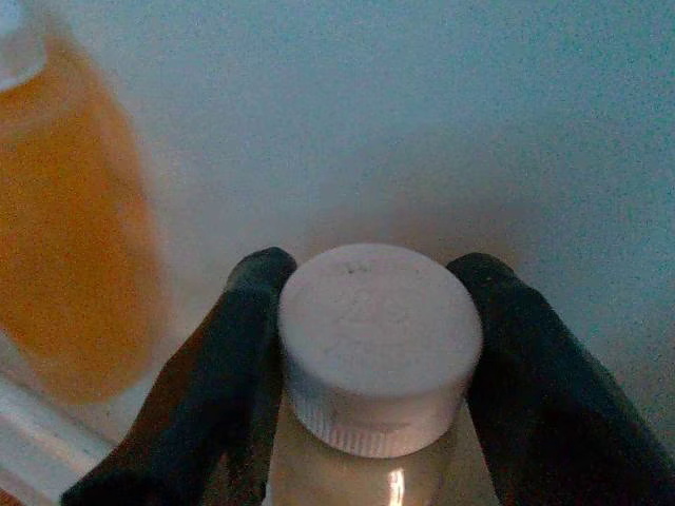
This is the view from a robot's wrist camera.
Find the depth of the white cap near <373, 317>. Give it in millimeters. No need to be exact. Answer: ~72 millimeters.
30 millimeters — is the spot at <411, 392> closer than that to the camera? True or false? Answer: False.
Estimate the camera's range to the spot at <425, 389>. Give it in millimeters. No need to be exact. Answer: ~64 millimeters.
